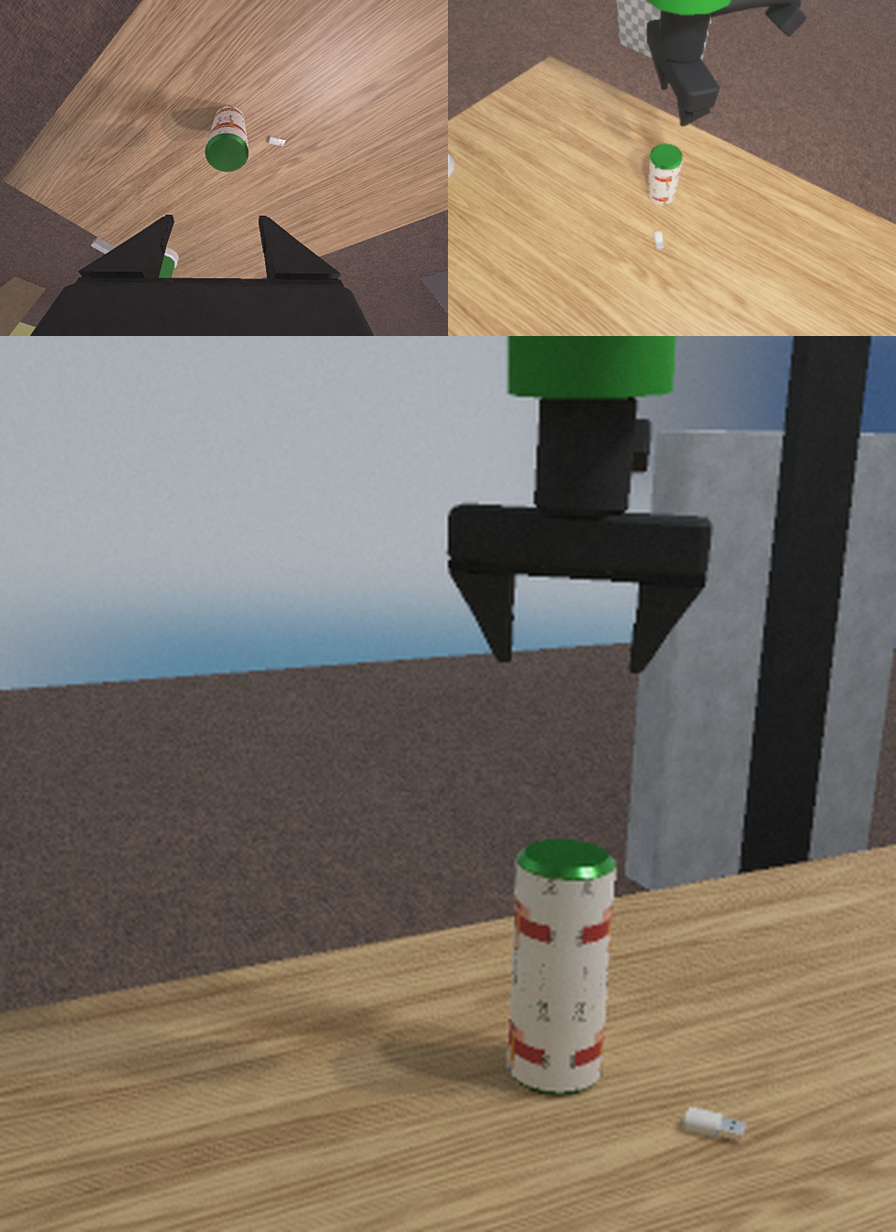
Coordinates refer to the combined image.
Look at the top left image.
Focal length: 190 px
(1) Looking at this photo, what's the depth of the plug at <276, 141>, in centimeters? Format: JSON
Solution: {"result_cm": 34.3}
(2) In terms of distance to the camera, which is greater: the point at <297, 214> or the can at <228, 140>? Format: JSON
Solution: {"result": "point at <297, 214>"}
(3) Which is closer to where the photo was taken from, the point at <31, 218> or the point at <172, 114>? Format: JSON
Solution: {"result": "point at <172, 114>"}
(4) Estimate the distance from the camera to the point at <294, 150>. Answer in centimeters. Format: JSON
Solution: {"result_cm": 36.2}
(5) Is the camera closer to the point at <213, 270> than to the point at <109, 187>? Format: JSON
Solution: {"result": false}
